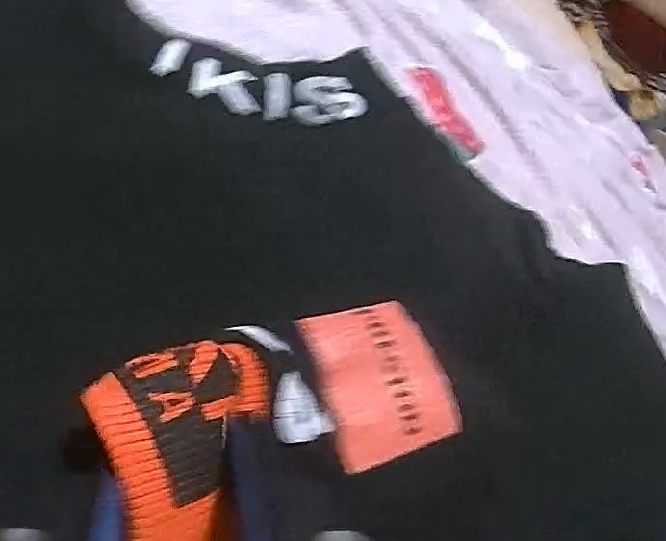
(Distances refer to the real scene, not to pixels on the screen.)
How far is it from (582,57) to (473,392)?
35.82 inches

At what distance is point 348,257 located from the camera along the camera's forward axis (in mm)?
183

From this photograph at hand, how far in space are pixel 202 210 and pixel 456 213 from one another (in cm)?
12.3

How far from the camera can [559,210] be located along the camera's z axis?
1.214 feet

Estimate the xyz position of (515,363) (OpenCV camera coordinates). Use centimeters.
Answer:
(7.1, 3.4, 21.8)

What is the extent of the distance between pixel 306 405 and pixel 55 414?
2.49 inches

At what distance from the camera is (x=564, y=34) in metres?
0.928

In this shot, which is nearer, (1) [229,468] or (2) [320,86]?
(1) [229,468]

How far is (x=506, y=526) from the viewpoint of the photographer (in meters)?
0.166

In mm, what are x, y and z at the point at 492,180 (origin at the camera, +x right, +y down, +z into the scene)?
(90, -49, 319)

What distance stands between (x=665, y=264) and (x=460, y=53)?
1.047 ft

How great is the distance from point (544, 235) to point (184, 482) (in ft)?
0.811

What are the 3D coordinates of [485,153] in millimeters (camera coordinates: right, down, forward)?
(90, -66, 333)

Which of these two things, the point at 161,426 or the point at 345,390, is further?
the point at 345,390

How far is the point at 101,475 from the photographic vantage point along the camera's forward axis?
89mm

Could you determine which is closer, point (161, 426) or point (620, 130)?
point (161, 426)

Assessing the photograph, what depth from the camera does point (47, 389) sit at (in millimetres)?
100

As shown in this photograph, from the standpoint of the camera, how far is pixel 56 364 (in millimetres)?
103

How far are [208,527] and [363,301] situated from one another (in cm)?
9.3

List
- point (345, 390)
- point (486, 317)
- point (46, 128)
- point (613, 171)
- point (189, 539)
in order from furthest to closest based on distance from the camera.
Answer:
point (613, 171) > point (486, 317) > point (345, 390) > point (46, 128) > point (189, 539)

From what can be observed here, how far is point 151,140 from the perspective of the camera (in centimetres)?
15.4

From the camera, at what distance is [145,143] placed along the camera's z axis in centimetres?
15.2

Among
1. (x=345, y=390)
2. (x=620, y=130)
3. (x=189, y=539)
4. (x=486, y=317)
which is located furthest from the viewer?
(x=620, y=130)
